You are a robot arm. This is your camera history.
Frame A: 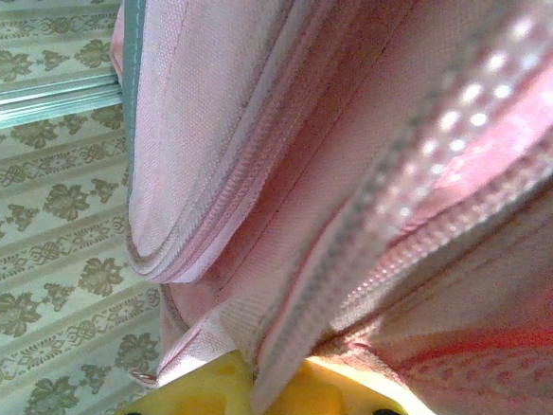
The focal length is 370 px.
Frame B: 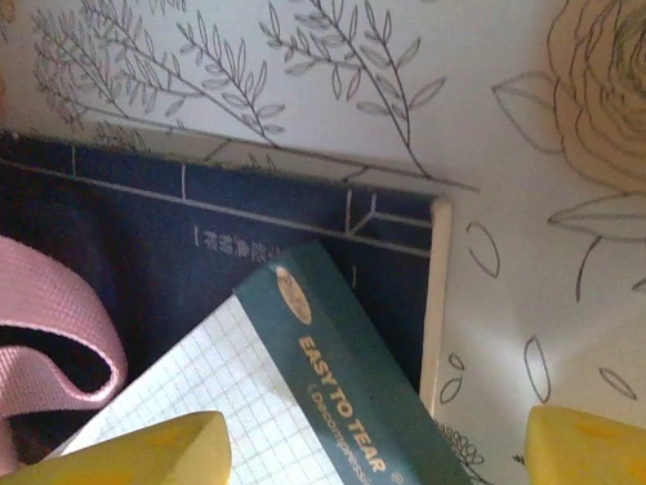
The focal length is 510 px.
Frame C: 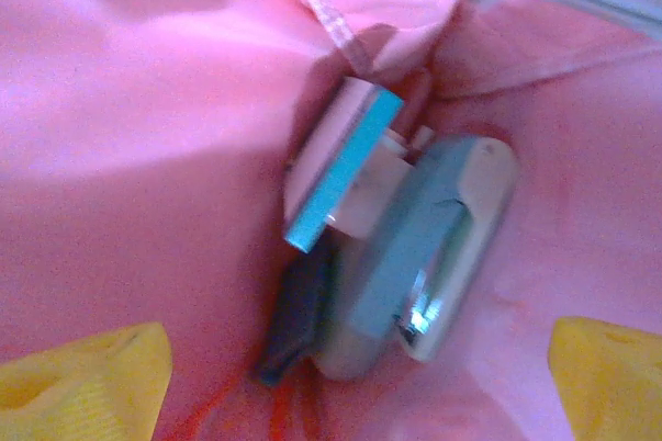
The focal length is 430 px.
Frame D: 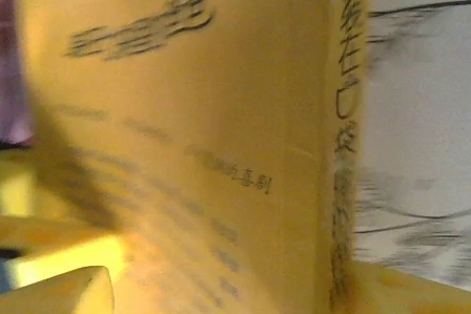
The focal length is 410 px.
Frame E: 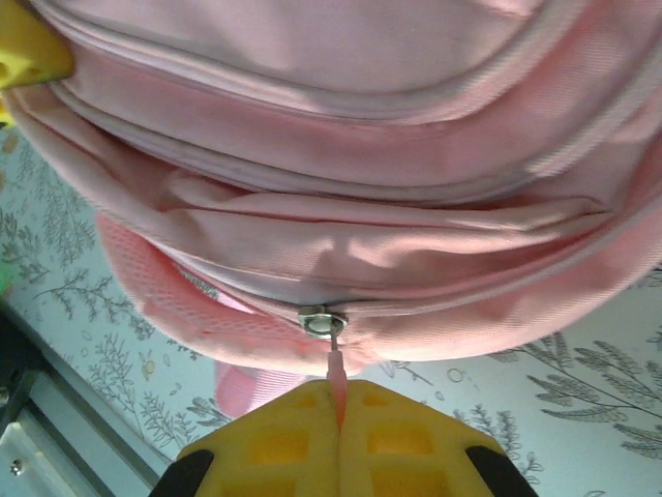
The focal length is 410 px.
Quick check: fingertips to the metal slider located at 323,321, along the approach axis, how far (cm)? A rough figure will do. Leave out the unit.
3
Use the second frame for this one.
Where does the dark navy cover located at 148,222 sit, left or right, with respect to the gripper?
left
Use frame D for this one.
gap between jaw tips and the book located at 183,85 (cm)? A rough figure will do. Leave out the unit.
6
